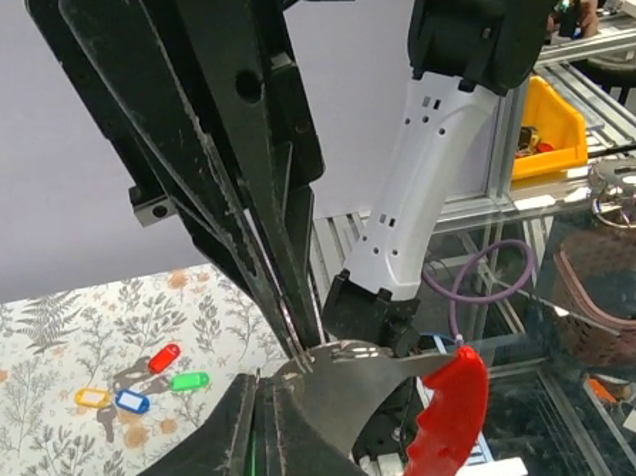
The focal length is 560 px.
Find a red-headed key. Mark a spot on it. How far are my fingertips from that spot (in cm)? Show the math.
Where the fingertips would meet: at (252, 387), depth ≈ 14.9 cm
Red-headed key: at (164, 360), depth ≈ 70.7 cm
Ahead = object depth - fingertip depth = 70.7 - 14.9 = 55.8 cm
Right of the fingertips ≈ -12.6 cm
Down from the fingertips ≈ 3.5 cm
Distance = √(ahead² + right² + down²) = √(55.8² + (-12.6)² + 3.5²) = 57.3 cm
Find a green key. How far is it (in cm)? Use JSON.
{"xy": [188, 381], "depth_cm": 68.0}
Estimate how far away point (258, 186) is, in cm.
16.6
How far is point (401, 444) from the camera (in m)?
0.566
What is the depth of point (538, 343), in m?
0.643
